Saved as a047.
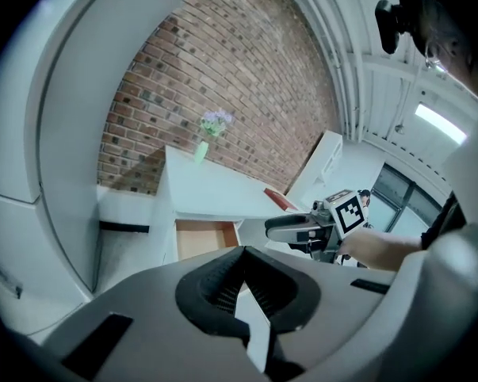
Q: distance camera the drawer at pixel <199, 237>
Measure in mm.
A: 550
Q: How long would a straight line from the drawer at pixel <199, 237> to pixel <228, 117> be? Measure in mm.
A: 660
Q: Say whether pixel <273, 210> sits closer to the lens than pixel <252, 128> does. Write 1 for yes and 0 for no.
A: 1
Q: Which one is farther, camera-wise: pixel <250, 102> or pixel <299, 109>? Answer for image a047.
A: pixel <299, 109>
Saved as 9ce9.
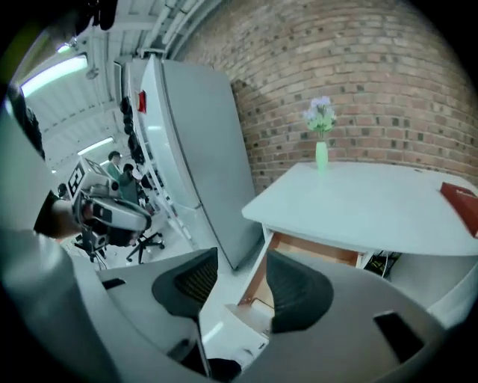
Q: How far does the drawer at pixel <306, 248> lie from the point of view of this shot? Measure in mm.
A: 383
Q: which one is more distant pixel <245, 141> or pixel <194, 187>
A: pixel <245, 141>
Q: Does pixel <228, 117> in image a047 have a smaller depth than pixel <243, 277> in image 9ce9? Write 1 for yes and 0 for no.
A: 1
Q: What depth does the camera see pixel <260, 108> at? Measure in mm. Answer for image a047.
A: 933
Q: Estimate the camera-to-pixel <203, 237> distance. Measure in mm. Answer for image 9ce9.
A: 743
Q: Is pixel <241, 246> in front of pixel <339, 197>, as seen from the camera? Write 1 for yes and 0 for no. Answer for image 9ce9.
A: 0
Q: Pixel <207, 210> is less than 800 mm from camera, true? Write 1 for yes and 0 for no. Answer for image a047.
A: 1
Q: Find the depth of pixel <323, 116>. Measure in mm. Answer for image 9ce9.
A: 391
